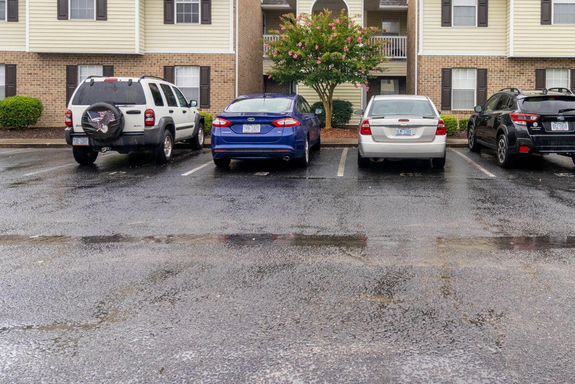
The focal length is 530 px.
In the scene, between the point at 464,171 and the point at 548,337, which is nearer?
the point at 548,337

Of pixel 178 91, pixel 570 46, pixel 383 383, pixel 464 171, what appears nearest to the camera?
pixel 383 383

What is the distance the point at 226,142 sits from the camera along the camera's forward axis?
10.8m

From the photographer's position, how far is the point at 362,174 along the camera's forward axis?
1028 centimetres

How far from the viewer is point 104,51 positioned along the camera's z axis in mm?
21412

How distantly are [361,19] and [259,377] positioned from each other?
21321 millimetres

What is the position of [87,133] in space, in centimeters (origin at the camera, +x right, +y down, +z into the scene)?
(-399, -122, 1143)

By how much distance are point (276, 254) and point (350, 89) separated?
60.3 ft

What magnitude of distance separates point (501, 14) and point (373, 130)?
1318 cm

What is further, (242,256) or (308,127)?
(308,127)

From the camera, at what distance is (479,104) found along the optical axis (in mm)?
19669

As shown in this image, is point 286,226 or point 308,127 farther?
point 308,127

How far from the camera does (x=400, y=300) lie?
3965mm

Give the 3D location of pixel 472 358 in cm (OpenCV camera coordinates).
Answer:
(107, 96, 302)

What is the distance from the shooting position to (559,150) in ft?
32.6

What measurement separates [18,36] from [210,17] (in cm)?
754

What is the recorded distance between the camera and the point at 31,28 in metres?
21.5

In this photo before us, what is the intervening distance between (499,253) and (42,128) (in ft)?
67.3

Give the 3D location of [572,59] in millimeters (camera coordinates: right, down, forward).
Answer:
(11267, -5198, 19197)

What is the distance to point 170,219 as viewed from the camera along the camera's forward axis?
276 inches

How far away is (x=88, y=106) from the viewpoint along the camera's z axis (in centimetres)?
1141

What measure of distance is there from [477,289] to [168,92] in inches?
420

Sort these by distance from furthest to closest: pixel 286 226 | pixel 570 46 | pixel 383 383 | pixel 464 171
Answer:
1. pixel 570 46
2. pixel 464 171
3. pixel 286 226
4. pixel 383 383
